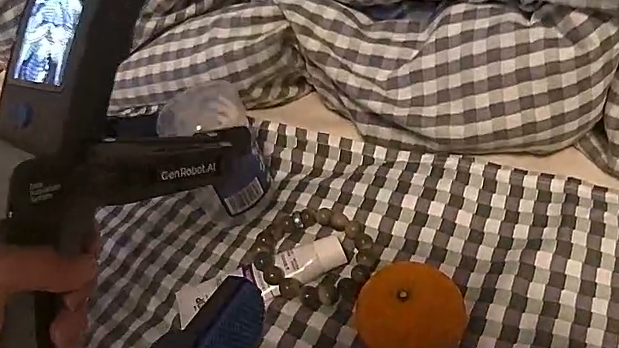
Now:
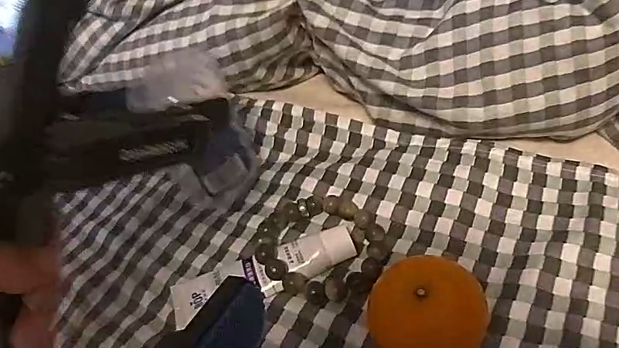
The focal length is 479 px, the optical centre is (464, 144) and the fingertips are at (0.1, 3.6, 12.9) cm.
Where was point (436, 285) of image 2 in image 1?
[417, 288]
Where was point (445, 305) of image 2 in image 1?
[425, 307]
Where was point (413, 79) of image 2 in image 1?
[399, 98]
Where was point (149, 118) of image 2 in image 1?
[180, 143]
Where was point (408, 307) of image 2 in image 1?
[391, 308]
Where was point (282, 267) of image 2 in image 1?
[279, 273]
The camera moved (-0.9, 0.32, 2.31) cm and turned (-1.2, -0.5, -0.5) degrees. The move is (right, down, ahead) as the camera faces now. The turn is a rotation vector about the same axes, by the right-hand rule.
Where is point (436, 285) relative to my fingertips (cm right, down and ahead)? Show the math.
In image 1: (417, 288)
Lens distortion: small
Without the rotation = (417, 288) rotated by (1.2, 0.5, 0.5) degrees = (420, 277)
Parallax in x = 420 - 436 = -16 px
Pixels from centre = 420 - 464 = -44 px
Depth = (focal length × move right - pixels from centre × move ahead) / parallax = (479 × (-0.9) - (-44) × 2.31) / (-16) = (-431.1 - (-101.64)) / (-16) = -329.46 / (-16) = 20.6 cm
Right of the camera = (x - centre x) × depth / focal length = (436 - 464) × 20.6 / 479 = -1.2 cm
Down from the camera = (y - centre y) × depth / focal length = (285 - 144) × 20.6 / 479 = 6.1 cm
Offset = (right, down, depth) - fingertips = (-1.2, 6.1, 20.6) - (0.1, 3.6, 12.9) = (-1.3, 2.5, 7.7) cm
If I closed now, would that point be between the fingertips? no
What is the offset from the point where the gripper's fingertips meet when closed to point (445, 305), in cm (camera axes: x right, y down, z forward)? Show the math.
In image 1: (425, 307)
Lens distortion: small
Without the rotation = (425, 307) rotated by (1.2, 0.5, 0.5) degrees = (428, 295)
Parallax in x = 428 - 445 = -17 px
Pixels from centre = 428 - 464 = -36 px
Depth = (focal length × move right - pixels from centre × move ahead) / parallax = (479 × (-0.9) - (-36) × 2.31) / (-17) = (-431.1 - (-83.16)) / (-17) = -347.94 / (-17) = 20.5 cm
Right of the camera ≈ -0.8 cm
Down from the camera ≈ 7.2 cm
Offset = (right, down, depth) - fingertips = (-0.8, 7.2, 20.5) - (0.1, 3.6, 12.9) = (-0.9, 3.6, 7.6) cm
If I closed now, would that point be between the fingertips? no
